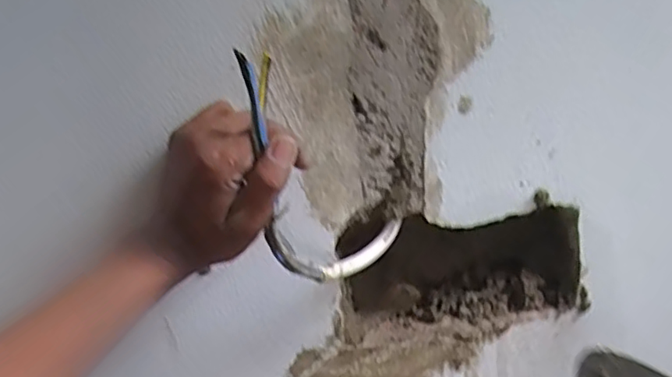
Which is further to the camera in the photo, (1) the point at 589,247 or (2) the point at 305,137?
(1) the point at 589,247

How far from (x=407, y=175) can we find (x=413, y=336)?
14.7 centimetres

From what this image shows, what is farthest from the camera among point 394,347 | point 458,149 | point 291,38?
point 394,347

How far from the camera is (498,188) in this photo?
0.486 metres

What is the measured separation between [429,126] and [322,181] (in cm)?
9.2

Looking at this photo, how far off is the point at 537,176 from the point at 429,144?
9.7 centimetres

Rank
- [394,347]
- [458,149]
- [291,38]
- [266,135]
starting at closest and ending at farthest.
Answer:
[266,135] → [291,38] → [458,149] → [394,347]

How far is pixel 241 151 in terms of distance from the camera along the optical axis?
0.376 meters

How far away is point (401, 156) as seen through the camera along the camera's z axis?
0.466 meters

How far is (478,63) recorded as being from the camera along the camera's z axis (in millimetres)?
452

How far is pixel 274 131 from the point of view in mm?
380

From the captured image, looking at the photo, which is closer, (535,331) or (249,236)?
(249,236)

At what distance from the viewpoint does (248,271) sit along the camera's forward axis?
18.68 inches

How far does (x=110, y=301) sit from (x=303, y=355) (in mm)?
186

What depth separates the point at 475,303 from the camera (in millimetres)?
539

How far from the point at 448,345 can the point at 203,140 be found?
286 millimetres

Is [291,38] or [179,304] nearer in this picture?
[291,38]

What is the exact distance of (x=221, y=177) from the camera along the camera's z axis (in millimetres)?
371

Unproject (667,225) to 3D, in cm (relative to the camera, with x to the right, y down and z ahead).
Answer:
(29.4, 3.3, 53.9)

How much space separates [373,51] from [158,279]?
21.6 centimetres

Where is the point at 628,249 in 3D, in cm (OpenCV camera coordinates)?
(25.7, 5.4, 53.5)

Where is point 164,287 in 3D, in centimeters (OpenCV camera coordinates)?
(-11.3, 6.6, 40.2)

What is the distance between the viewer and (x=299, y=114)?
44.2 cm
